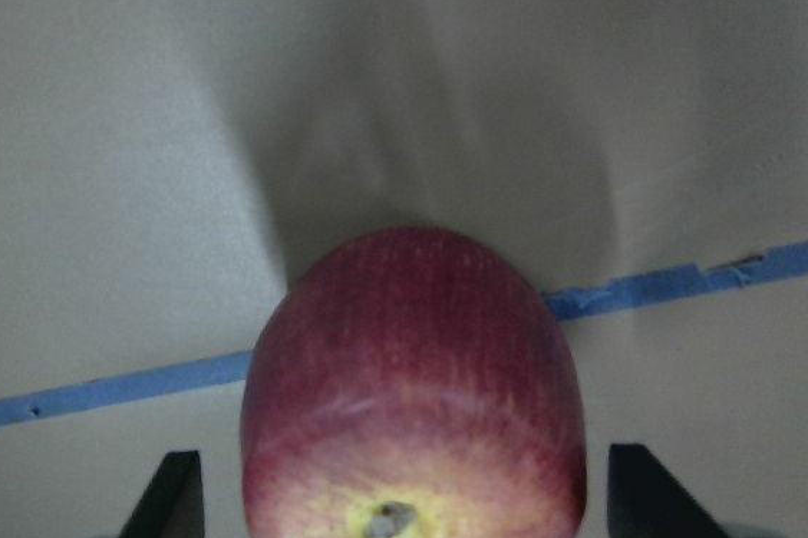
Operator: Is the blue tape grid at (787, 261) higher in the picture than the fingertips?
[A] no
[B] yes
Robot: [B]
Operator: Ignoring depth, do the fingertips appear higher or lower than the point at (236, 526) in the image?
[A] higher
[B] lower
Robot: [A]
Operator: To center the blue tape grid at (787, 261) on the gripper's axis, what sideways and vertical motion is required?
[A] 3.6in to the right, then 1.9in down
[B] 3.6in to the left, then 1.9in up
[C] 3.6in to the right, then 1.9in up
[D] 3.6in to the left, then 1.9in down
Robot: [C]
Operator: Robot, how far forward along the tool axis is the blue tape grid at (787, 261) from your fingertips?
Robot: 0.2in
